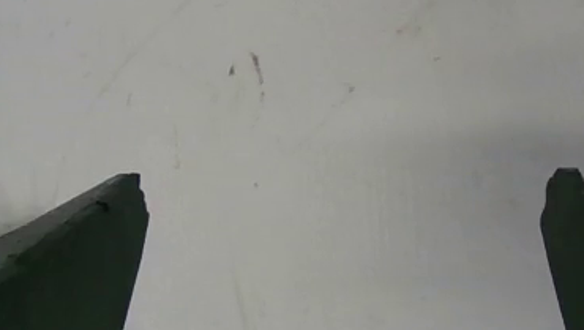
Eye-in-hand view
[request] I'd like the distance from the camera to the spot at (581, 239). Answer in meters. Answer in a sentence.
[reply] Looking through the camera, the spot at (581, 239) is about 0.122m away.
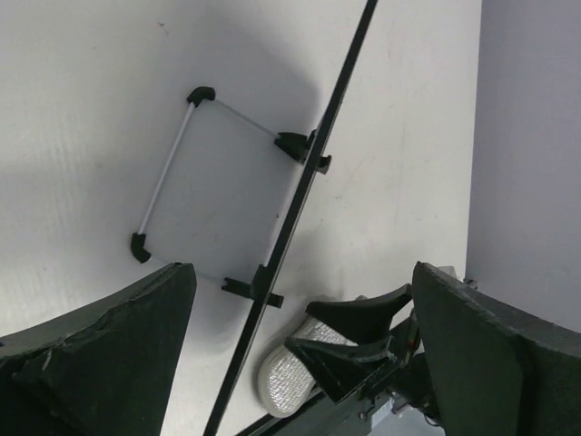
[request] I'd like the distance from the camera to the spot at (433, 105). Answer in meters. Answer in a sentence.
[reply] Looking through the camera, the spot at (433, 105) is about 0.596m away.
